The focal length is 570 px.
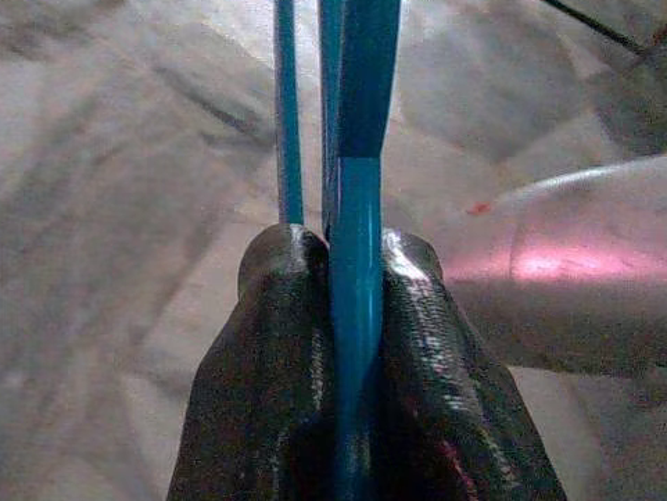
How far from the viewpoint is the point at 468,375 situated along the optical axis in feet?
0.205

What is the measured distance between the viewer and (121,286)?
75.6cm

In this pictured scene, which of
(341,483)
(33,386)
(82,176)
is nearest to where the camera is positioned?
(341,483)

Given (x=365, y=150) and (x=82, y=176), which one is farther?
(x=82, y=176)

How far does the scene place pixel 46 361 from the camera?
68.4cm

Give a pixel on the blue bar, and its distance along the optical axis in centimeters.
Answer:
(358, 210), 7.2 centimeters

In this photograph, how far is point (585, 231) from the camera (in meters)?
0.254

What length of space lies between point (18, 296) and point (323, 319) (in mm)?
763

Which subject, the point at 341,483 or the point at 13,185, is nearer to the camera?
the point at 341,483

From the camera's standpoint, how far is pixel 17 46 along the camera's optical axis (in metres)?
0.863

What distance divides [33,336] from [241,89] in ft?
1.691

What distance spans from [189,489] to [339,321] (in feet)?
0.081

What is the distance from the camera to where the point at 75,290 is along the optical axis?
2.407ft

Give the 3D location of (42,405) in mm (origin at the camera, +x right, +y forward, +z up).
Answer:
(-350, 662, -187)

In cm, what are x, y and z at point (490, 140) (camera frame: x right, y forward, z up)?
(29.3, 107.1, 20.7)

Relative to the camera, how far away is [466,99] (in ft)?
3.623

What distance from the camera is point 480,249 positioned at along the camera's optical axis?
0.288 meters

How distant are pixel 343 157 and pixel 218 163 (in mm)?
840
